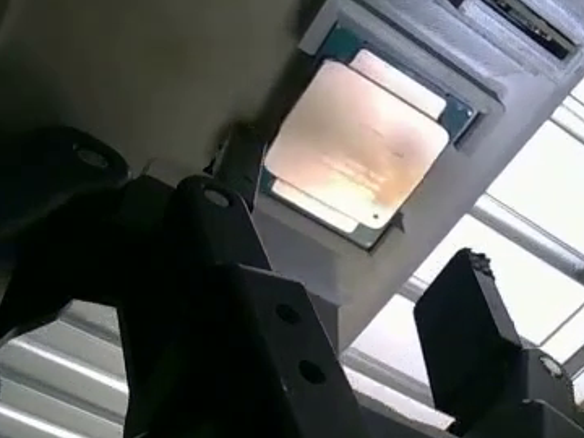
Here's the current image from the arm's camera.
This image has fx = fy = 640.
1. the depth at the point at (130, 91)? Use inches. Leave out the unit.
7.4
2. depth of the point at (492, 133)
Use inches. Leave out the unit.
7.4
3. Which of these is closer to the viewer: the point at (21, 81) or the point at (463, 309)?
point at (463, 309)
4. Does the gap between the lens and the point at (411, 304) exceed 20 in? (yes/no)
no
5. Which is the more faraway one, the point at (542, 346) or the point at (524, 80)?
point at (542, 346)
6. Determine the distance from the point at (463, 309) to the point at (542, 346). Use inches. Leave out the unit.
4.6
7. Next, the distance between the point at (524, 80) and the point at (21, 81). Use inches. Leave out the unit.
5.7
